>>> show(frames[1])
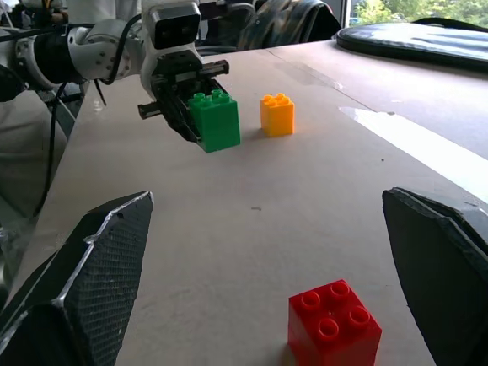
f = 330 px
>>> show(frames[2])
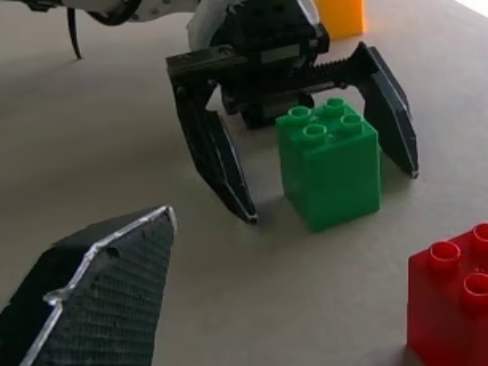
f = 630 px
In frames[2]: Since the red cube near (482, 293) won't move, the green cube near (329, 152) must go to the right in the image to meet it.
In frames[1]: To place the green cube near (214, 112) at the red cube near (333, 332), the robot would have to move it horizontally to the right in the image.
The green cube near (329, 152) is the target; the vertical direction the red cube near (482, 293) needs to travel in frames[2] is up.
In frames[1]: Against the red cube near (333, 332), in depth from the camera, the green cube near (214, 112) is farther.
